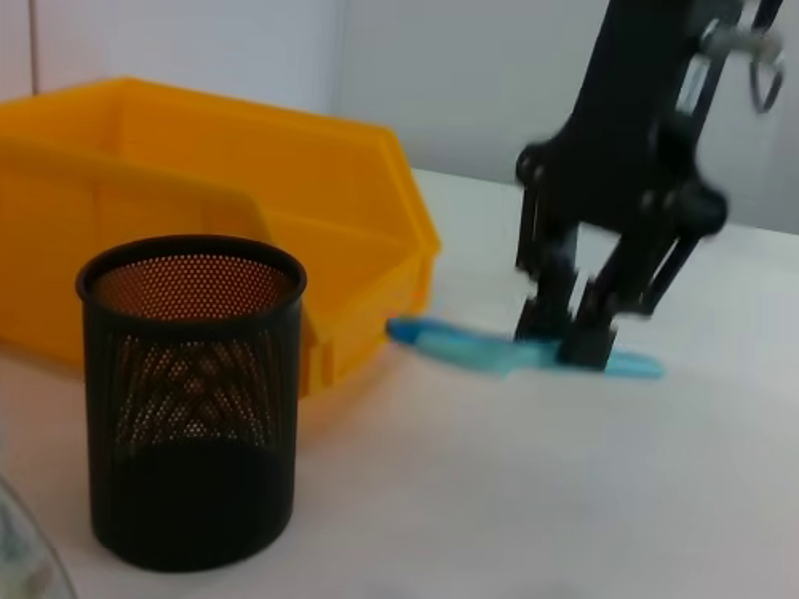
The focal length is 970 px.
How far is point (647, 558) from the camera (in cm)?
39.2
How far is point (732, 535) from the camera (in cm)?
41.1
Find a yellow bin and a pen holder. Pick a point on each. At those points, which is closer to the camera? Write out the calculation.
Yellow bin: pixel (67, 174), depth: about 44.4 cm
Pen holder: pixel (170, 395), depth: about 33.9 cm
Comparison: 33.9 < 44.4
Closer: pen holder
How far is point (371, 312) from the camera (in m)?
0.464
